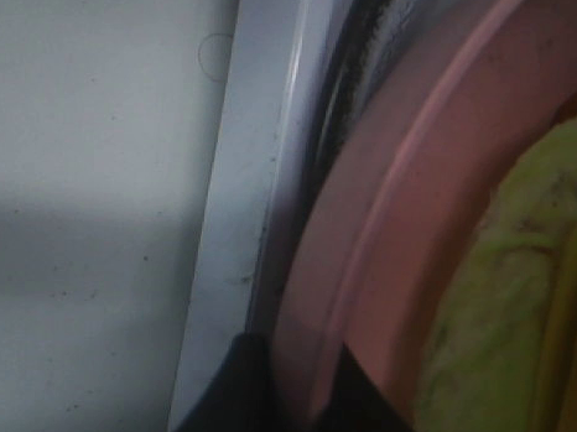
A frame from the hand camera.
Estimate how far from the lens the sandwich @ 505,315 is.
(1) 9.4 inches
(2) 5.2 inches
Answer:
(2) 5.2 inches
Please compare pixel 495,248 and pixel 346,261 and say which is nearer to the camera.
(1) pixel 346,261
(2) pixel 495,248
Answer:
(1) pixel 346,261
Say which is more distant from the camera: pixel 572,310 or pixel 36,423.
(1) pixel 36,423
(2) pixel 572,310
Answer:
(1) pixel 36,423
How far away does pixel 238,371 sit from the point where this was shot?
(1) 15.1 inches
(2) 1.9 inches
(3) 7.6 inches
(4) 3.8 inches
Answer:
(4) 3.8 inches
